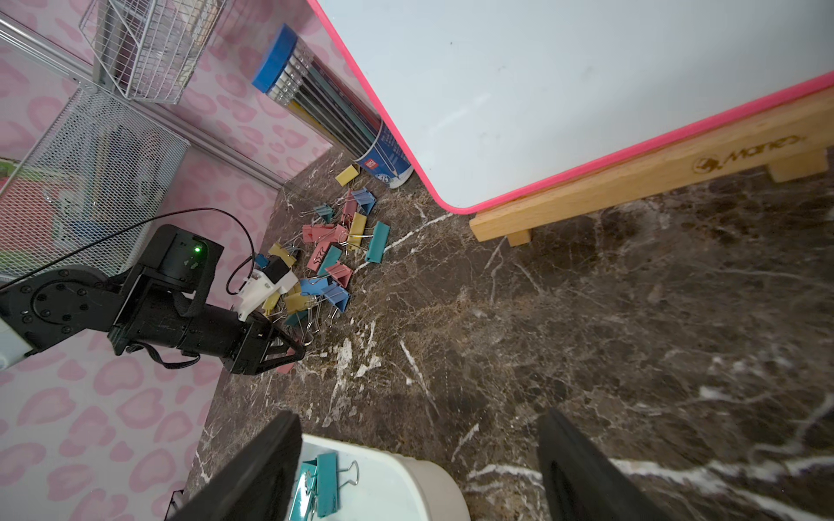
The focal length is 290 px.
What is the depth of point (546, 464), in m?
0.089
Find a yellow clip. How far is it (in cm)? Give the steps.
Pixel: (357, 229)
Opposite edges: (352, 250), (361, 214)
Apparent size = √((361 − 352)² + (250 − 214)²) = 37 px
Actual size ≈ 5.4 cm
Distance from the camera = focal length × actual size / apparent size = 290 × 5.4 / 37 = 42.3 cm
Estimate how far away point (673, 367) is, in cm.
16.9
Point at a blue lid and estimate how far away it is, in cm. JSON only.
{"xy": [276, 58], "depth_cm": 28.5}
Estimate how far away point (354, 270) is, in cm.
43.6
